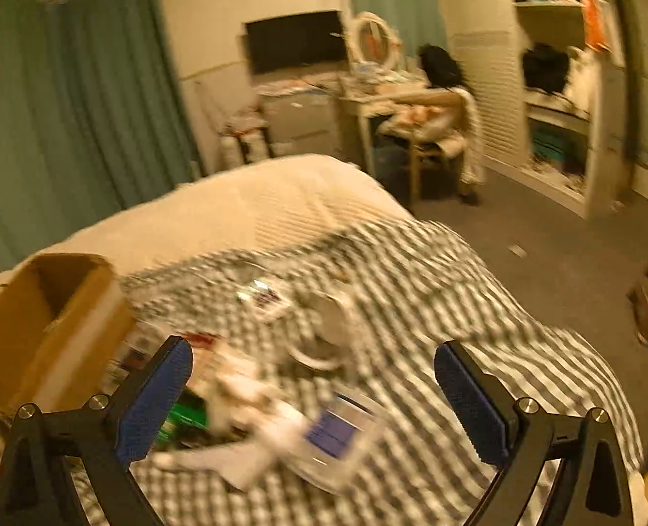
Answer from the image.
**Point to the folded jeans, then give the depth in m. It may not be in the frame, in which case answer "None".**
None

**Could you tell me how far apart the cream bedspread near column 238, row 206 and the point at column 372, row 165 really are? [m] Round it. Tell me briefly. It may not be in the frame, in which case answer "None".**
My estimate is 1.7 meters.

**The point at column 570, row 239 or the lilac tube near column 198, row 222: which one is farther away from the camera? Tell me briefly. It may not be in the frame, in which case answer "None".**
None

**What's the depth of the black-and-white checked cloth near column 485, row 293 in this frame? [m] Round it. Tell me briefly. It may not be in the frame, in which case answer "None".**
It's 0.4 meters away.

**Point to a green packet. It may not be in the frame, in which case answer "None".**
column 182, row 419

